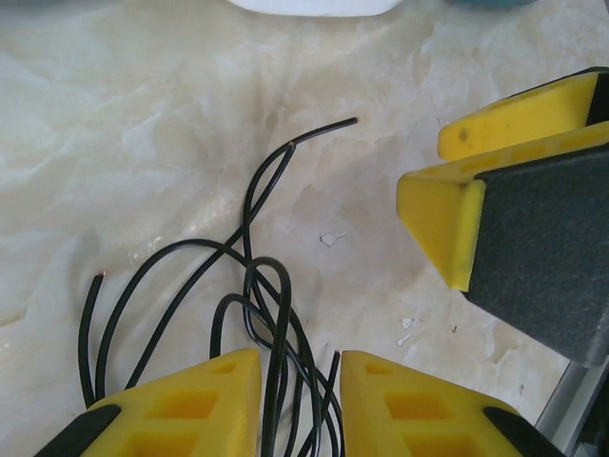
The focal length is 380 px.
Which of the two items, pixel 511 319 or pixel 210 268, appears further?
pixel 210 268

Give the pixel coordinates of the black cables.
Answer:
[258,315]

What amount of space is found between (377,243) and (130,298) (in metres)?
0.13

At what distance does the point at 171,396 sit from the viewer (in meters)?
0.07

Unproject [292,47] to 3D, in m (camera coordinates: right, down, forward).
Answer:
(-0.003, -0.097, 0.196)

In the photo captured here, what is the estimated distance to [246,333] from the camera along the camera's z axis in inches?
6.80

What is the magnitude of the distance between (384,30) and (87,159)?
7.36 inches

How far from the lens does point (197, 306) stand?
0.16 meters

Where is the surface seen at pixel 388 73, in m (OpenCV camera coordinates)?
(0.056, -0.097, 0.229)

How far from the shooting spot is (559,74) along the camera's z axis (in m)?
0.33

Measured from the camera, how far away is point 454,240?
0.323 ft

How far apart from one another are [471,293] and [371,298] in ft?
0.36

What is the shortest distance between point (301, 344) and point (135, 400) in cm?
12.3

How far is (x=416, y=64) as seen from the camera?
0.794 ft

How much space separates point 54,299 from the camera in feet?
0.45

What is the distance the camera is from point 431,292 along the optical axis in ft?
0.77

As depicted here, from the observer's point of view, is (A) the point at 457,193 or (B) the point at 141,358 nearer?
(A) the point at 457,193

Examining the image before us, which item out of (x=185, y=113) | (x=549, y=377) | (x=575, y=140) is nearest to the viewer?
(x=575, y=140)
